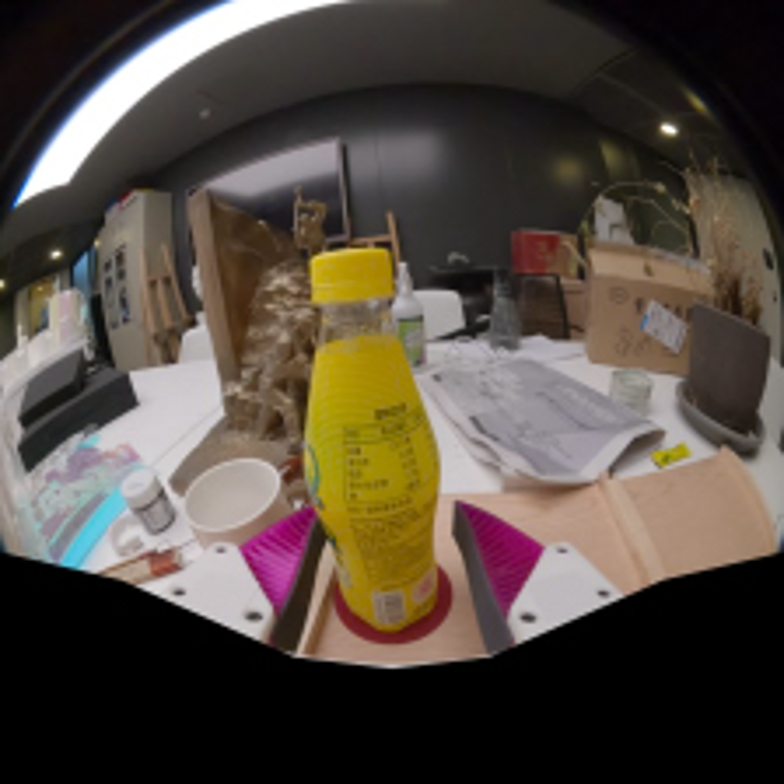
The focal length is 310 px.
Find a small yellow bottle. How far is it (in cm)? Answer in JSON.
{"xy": [372, 453], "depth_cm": 11.3}
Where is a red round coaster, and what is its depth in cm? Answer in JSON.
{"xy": [435, 617], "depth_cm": 17.3}
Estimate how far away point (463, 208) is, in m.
1.93
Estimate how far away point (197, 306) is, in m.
2.33
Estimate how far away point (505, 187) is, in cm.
183.0
